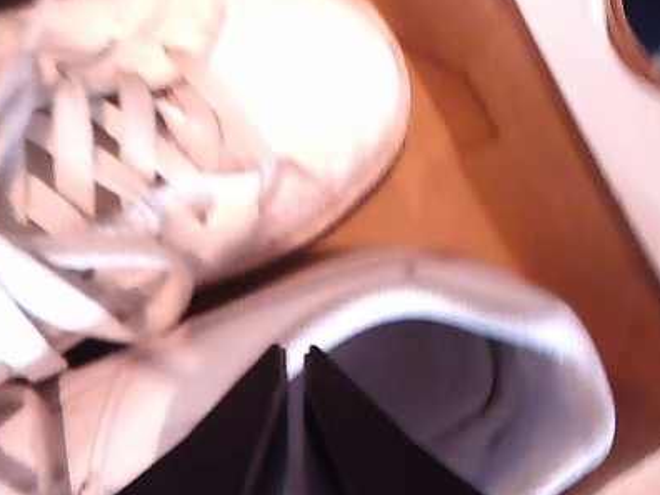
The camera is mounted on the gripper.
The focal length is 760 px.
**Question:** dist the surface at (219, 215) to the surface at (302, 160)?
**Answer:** The 3D distance between the surface at (219, 215) and the surface at (302, 160) comes to 35mm.

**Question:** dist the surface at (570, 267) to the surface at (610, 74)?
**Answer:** The 3D distance between the surface at (570, 267) and the surface at (610, 74) comes to 80mm.

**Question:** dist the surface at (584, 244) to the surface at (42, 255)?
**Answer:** The 3D distance between the surface at (584, 244) and the surface at (42, 255) comes to 168mm.

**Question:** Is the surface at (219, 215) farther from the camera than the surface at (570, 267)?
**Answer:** No.

